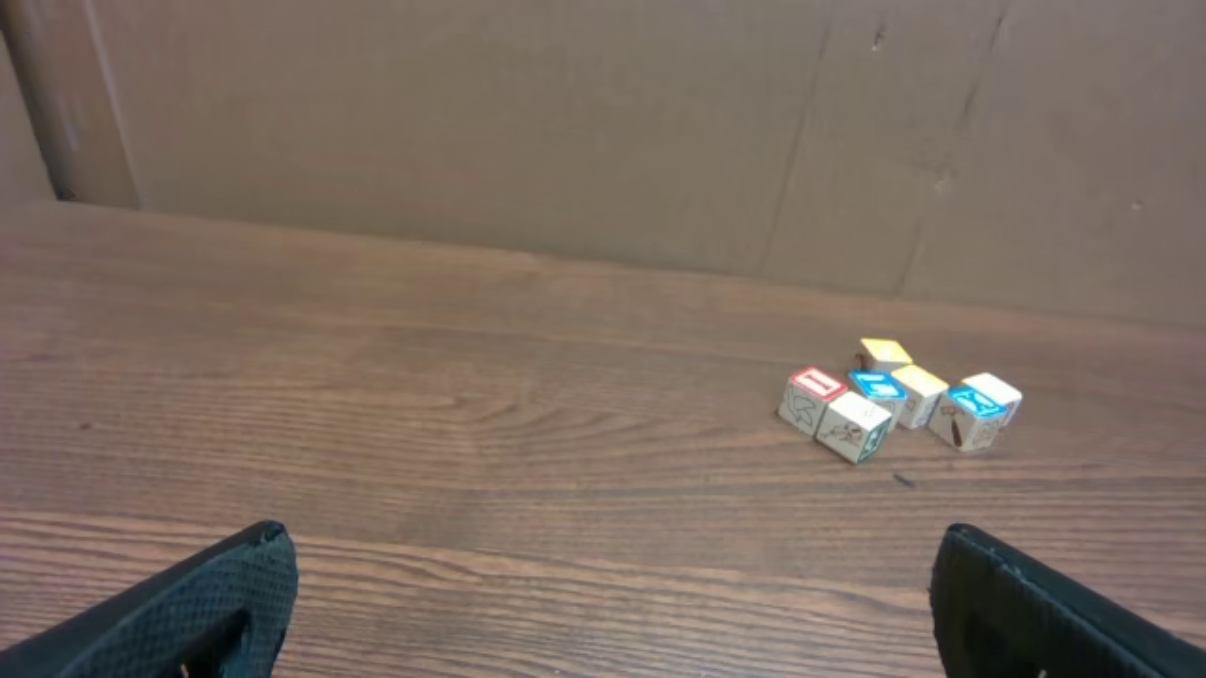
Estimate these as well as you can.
> How far away from the viewer does the whitish block located at (856, 422) sit? No need to be exact. Answer in a sentence.
The camera is 0.37 m from the whitish block located at (856, 422).
> Before the grasp: does the whitish block located at (856, 422) fit within a 0.02 m grip aperture? Write 1 for yes and 0 for no.
0
